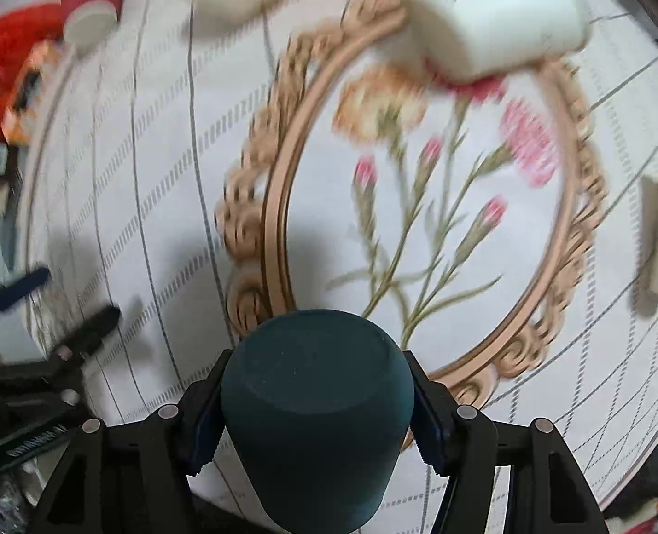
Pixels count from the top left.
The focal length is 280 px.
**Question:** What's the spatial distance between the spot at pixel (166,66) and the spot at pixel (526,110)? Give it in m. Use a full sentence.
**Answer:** The spot at pixel (166,66) and the spot at pixel (526,110) are 0.25 m apart.

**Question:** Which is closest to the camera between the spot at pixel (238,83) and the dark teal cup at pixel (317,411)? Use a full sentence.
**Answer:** Of the two, the spot at pixel (238,83) and the dark teal cup at pixel (317,411), the one nearest the camera is the dark teal cup at pixel (317,411).

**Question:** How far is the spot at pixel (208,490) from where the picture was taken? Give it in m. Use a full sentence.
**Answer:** The spot at pixel (208,490) lies at roughly 0.20 m from the camera.

